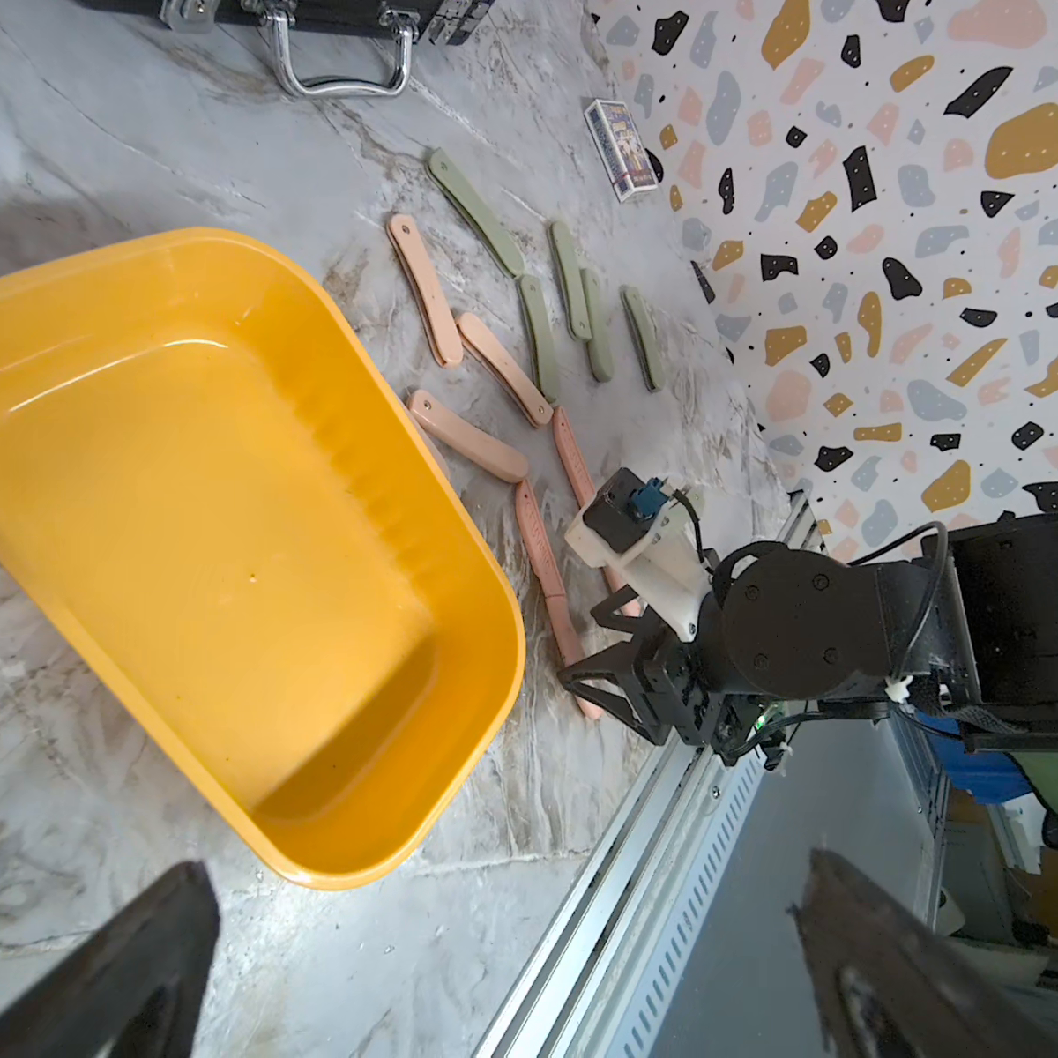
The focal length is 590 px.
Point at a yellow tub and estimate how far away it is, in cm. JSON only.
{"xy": [161, 431], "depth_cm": 27.0}
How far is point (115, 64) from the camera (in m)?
0.291
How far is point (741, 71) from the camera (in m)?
0.629
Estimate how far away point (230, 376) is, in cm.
29.5
